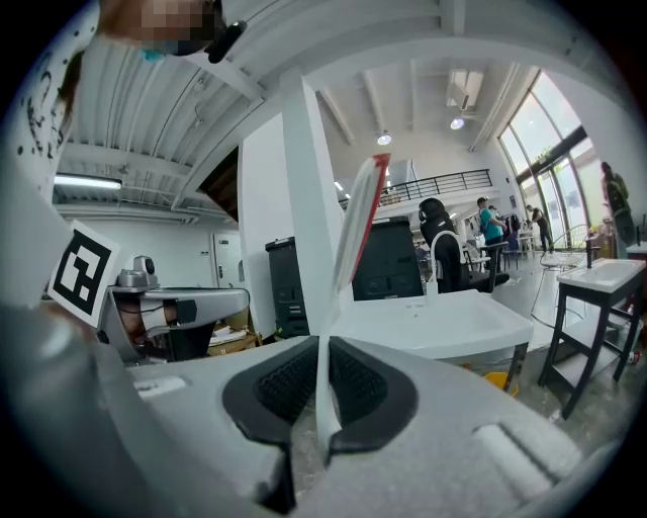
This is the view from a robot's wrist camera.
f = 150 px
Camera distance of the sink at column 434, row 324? The depth is 0.47 m.
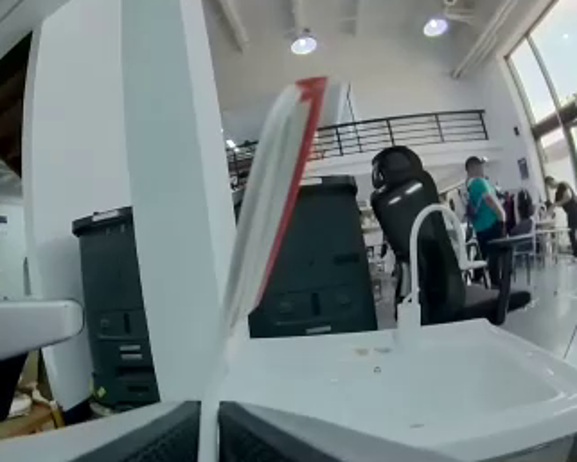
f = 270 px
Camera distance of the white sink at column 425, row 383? The depth is 0.48 m.
